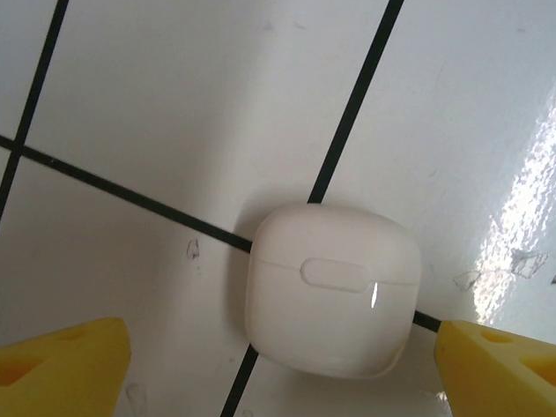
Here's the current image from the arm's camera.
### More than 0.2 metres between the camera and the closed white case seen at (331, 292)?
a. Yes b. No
b

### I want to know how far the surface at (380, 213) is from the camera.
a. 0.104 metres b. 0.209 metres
a

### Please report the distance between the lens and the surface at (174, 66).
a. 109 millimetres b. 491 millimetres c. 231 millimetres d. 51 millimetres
a

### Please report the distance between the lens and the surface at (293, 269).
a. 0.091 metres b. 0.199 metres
a

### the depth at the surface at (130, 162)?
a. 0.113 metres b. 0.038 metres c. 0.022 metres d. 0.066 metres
a

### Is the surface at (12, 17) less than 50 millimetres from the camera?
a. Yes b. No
b

